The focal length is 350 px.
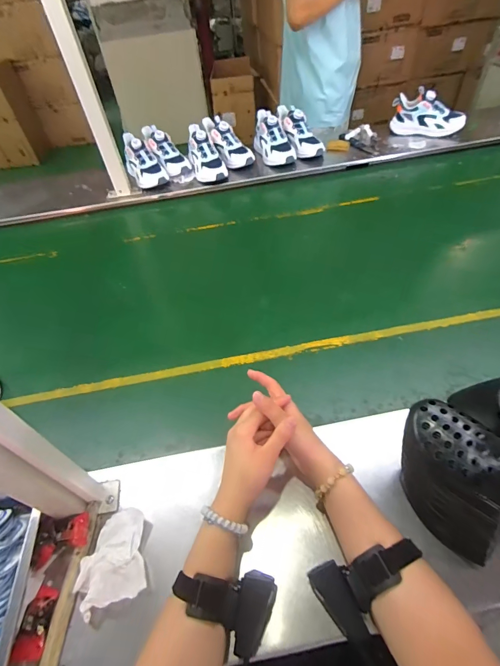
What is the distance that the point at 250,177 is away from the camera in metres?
1.088

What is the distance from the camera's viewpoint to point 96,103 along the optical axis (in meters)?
0.878

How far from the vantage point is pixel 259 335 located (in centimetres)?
72.8

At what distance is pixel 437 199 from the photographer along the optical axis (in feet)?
3.153

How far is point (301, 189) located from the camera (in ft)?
3.677

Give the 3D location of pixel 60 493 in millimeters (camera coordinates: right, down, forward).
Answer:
(-231, 195, 428)

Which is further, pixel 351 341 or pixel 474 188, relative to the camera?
pixel 474 188

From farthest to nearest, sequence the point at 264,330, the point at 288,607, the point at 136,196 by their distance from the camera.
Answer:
1. the point at 136,196
2. the point at 264,330
3. the point at 288,607

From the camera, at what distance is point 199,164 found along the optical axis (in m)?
1.043

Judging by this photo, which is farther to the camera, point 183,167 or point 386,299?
point 183,167

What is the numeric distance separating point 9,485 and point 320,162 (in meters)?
1.097

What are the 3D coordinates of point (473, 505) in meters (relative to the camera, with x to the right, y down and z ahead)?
(0.219, 0.169, 0.344)

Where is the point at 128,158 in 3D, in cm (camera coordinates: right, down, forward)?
(-36.5, -52.2, 105.3)

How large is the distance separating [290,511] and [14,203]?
3.855 ft

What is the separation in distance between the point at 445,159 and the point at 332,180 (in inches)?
14.08

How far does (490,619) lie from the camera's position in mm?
733

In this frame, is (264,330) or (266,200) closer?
(264,330)

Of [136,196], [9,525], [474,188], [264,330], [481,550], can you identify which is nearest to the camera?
[481,550]

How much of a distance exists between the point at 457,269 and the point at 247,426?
703 millimetres

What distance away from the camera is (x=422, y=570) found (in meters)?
0.352

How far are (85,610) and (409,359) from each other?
575 millimetres

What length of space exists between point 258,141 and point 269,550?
1099mm

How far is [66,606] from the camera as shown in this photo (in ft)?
1.306
